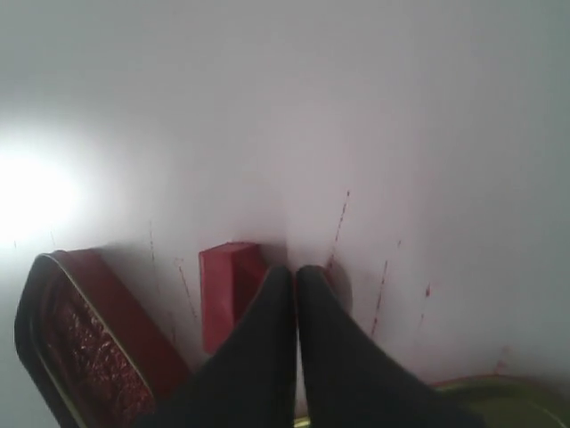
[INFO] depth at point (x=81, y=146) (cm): 25.6
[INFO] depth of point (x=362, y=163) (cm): 16.2
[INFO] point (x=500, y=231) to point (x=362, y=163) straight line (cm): 5.1
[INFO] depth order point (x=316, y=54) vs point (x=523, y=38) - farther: point (x=316, y=54)
